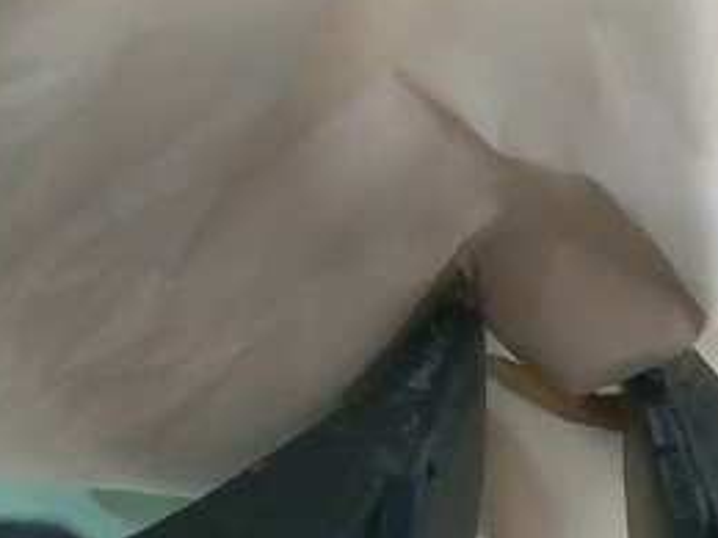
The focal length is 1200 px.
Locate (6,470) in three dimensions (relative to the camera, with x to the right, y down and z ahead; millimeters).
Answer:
(-44, 26, 165)

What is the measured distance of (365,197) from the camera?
147 mm

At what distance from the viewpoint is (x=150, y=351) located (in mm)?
158

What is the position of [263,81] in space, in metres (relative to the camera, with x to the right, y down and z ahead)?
(-0.011, -0.023, 0.148)

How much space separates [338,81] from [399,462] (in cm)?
6.3

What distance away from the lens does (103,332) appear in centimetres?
15.8

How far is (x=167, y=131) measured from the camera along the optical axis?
0.151 m

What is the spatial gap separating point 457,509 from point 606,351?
3.0 centimetres

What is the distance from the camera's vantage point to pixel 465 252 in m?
0.146

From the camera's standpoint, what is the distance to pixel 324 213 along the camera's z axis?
0.150 m

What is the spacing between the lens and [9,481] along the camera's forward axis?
0.543 feet

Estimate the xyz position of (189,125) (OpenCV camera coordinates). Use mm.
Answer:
(-20, -18, 150)

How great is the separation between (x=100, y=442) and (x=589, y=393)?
0.209 feet

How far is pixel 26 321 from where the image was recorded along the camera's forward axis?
15.8 cm

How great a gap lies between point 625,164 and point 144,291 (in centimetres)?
6.3

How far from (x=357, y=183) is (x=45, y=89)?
39 millimetres

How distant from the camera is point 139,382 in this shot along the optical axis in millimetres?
160

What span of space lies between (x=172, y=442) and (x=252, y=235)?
30mm
